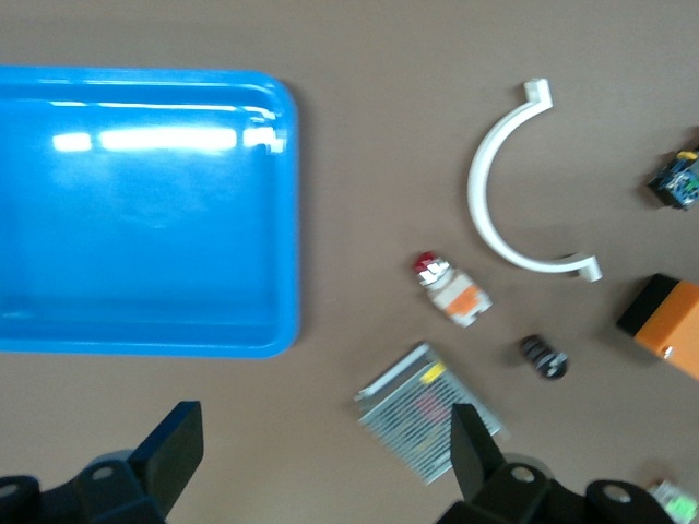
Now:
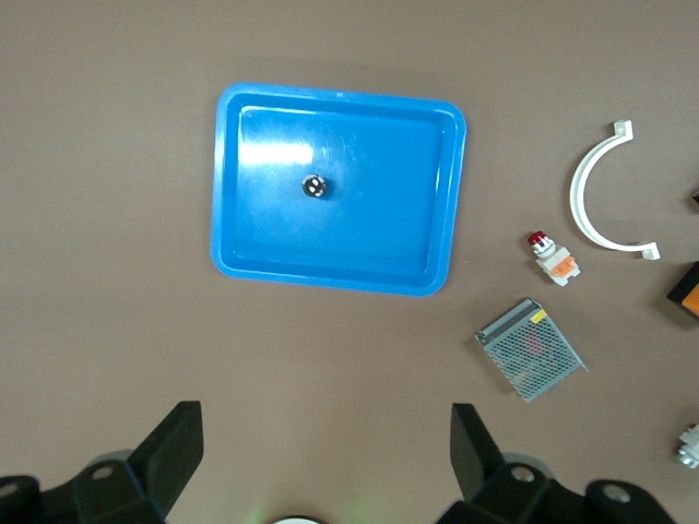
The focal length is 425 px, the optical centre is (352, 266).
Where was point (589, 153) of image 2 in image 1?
[491, 131]
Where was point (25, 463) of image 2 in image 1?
out of view
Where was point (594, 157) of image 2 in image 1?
[497, 138]
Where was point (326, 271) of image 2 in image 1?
[135, 329]
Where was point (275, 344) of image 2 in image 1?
[91, 426]
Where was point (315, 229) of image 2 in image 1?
[111, 273]
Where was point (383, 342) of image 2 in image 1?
[235, 412]
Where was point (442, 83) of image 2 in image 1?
[260, 41]
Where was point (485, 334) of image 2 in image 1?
[366, 396]
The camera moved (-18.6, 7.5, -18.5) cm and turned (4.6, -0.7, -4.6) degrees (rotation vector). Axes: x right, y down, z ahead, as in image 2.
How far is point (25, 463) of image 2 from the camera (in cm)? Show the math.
In image 1: out of view, so can't triangulate
Estimated depth ~ 69.1 cm
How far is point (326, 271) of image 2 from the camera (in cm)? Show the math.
In image 1: (135, 329)
Lens distortion: small
Without the rotation = (135, 329) rotated by (-4.6, 0.7, 4.6) degrees = (133, 346)
Parallax in x = 133 - 326 = -193 px
Pixels from centre = 133 - 352 = -219 px
Depth = (focal length * move right - pixels from centre * move ahead) / parallax = (425 * (-18.6) - (-219) * (-18.5)) / (-193) = (-7905 - 4051.5) / (-193) = -11956.5 / (-193) = 62.0 cm
